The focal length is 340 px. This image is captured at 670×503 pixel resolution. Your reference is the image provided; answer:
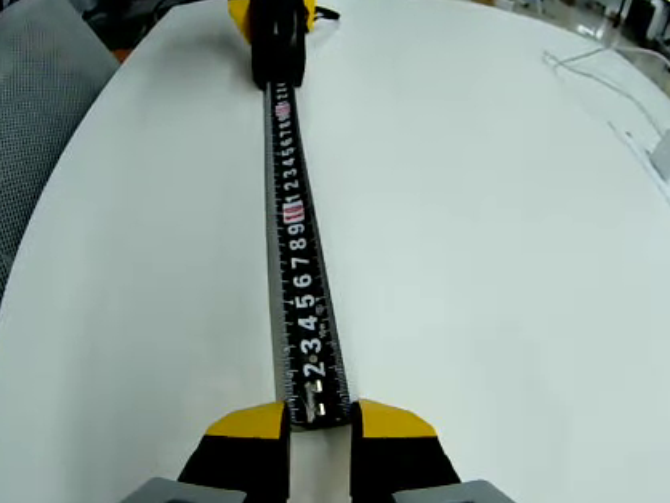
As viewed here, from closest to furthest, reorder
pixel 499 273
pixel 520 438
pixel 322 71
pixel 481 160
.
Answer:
pixel 520 438
pixel 499 273
pixel 481 160
pixel 322 71

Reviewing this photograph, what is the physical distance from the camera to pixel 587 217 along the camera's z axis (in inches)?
7.85

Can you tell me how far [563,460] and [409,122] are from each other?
23.8cm

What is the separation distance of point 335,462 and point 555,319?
134mm

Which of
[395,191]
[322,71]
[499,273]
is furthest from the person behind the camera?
[322,71]

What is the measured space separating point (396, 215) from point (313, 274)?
0.201 ft

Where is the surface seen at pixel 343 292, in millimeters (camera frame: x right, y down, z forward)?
(4, 19, 158)

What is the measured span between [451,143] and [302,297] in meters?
0.157

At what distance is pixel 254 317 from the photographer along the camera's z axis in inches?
5.81

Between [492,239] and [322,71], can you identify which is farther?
[322,71]

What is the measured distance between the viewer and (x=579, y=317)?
15.7 centimetres

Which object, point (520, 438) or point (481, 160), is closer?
point (520, 438)

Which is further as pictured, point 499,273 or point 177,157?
point 177,157

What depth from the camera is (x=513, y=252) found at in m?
0.178

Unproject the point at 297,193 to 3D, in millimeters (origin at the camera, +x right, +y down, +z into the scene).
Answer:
(-20, -32, 182)

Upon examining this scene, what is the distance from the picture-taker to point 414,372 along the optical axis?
14.0 centimetres

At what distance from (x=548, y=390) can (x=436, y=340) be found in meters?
0.068

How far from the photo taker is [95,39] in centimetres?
27.6

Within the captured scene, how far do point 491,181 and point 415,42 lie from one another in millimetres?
220

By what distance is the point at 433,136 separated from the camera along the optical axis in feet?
0.741

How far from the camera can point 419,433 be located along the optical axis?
0.277ft

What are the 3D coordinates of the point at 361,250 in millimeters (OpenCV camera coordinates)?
(13, 0, 171)

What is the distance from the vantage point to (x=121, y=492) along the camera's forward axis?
0.315 ft
